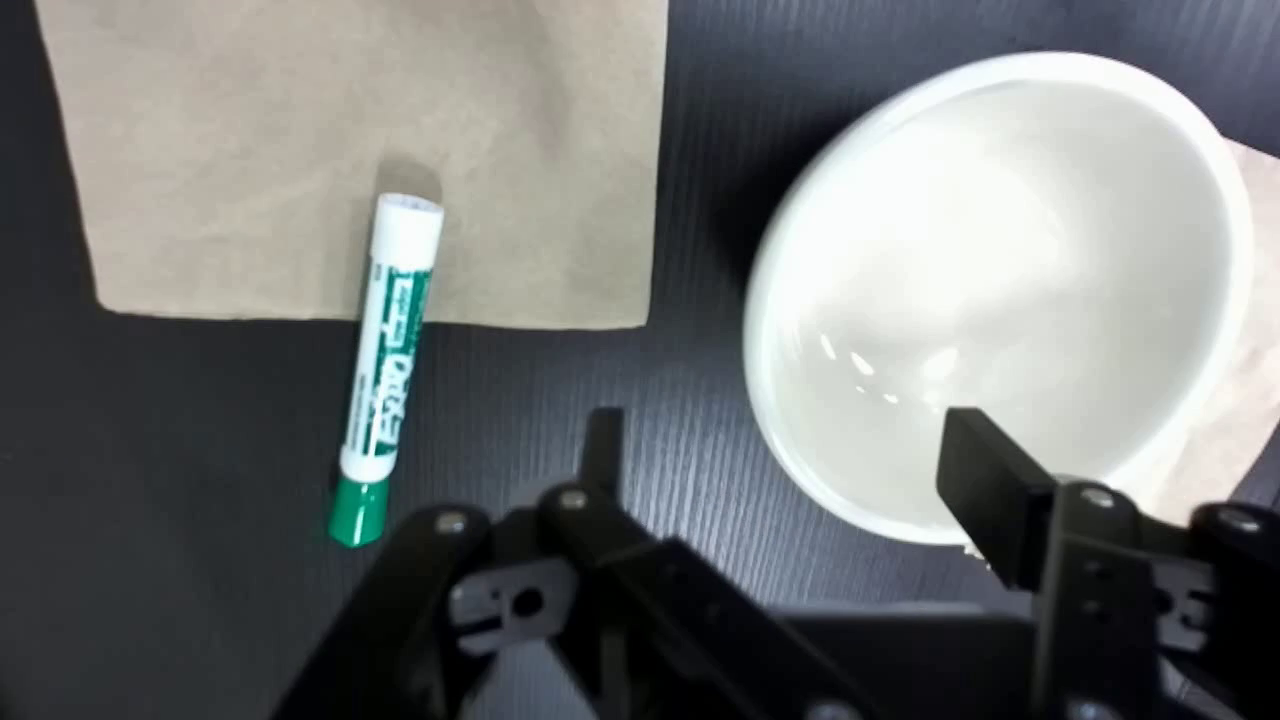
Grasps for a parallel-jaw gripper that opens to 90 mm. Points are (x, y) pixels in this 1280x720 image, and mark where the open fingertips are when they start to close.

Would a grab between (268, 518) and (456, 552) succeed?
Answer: No

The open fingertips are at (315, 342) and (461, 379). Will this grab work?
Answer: Yes

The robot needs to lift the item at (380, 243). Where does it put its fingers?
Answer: [[327, 359], [449, 386]]

